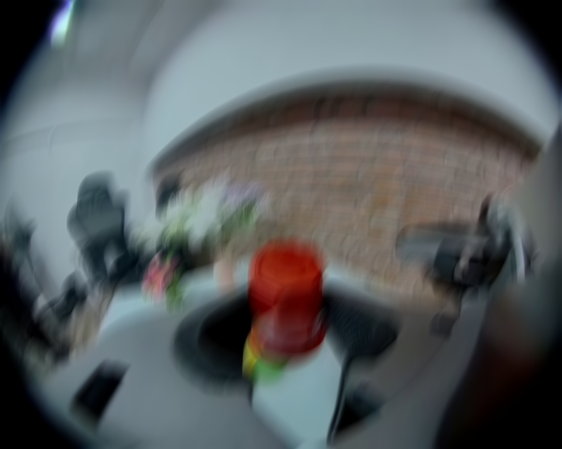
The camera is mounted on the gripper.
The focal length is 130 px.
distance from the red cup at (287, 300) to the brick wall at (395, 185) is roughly 577 millimeters
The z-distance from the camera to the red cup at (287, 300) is 64 millimeters.
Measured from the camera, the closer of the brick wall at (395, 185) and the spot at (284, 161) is the brick wall at (395, 185).
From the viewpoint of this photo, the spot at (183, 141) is 769 millimeters away.
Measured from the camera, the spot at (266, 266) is 79 millimeters away.
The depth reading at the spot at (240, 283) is 391 millimeters.
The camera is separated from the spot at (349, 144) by 450 millimeters.
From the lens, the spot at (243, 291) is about 81 millimeters away.
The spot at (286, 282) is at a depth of 67 millimeters.
